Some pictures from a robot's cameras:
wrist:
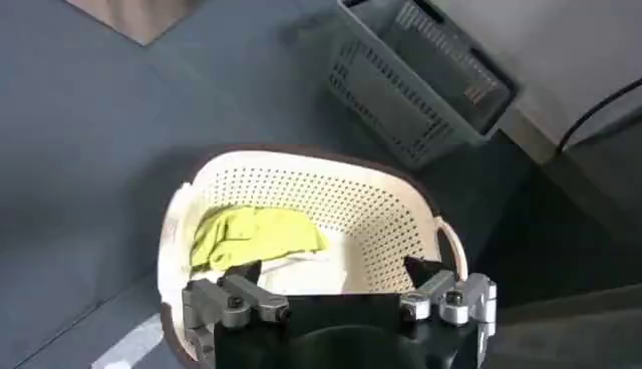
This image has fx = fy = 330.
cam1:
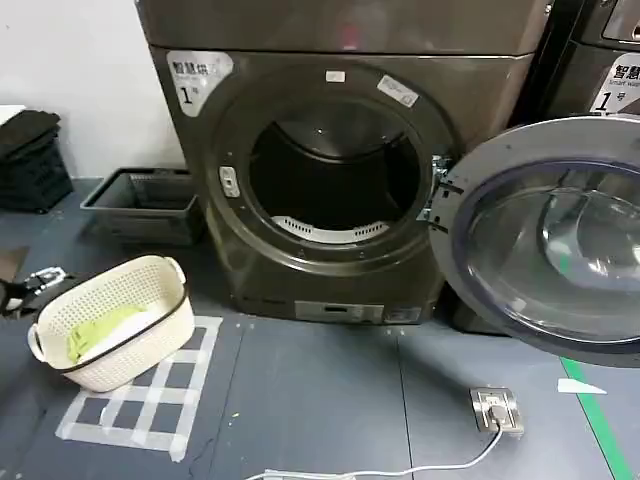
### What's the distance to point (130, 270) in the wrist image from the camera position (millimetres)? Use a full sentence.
In camera coordinates, point (130, 270) in the wrist image has a depth of 506 mm.

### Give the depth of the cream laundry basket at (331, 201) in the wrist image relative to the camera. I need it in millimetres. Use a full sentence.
The depth of the cream laundry basket at (331, 201) in the wrist image is 581 mm.

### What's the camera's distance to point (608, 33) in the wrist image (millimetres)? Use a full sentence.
Point (608, 33) in the wrist image sits 833 mm from the camera.

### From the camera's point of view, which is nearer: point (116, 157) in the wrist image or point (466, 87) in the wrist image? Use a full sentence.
Comparing point (116, 157) in the wrist image and point (466, 87) in the wrist image, the smaller distance from the camera belongs to point (116, 157) in the wrist image.

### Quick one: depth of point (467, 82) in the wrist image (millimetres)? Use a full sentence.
Point (467, 82) in the wrist image lies at roughly 921 mm from the camera.

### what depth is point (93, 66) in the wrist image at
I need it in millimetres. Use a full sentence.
The picture puts point (93, 66) in the wrist image at a depth of 696 mm.

